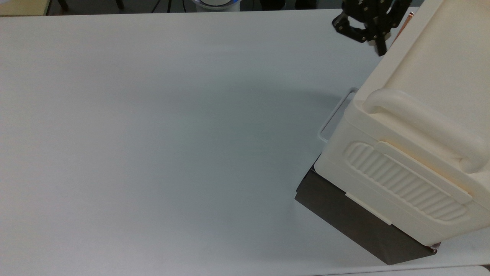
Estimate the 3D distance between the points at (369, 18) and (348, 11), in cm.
3.6
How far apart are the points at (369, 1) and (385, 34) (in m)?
0.068
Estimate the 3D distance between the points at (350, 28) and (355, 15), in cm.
2.1
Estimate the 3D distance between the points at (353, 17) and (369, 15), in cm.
2.3
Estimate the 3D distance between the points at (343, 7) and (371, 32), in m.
0.066
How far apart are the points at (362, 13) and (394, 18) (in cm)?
6.1
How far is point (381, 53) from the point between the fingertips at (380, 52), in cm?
1.2
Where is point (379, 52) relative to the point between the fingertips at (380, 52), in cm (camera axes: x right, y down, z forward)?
-0.7, 0.4, -1.3
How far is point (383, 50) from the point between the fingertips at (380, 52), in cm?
1.5
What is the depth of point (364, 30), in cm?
57.3
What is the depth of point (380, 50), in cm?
58.4
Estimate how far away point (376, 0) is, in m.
0.524
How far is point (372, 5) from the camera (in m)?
0.529
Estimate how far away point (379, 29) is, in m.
0.557
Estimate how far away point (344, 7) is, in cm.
54.5
